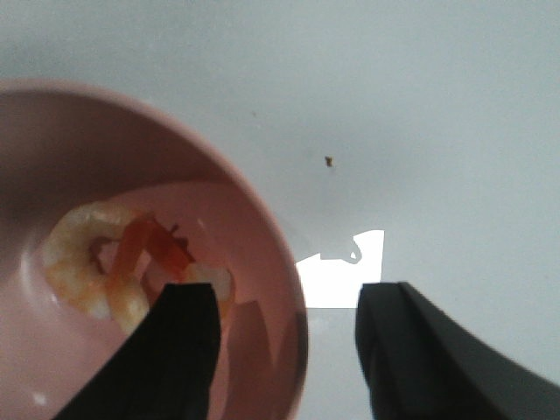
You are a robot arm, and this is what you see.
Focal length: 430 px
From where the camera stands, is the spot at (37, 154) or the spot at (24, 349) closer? spot at (37, 154)
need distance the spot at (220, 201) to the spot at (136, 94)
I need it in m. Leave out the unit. 0.047
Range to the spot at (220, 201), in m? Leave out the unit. 0.148
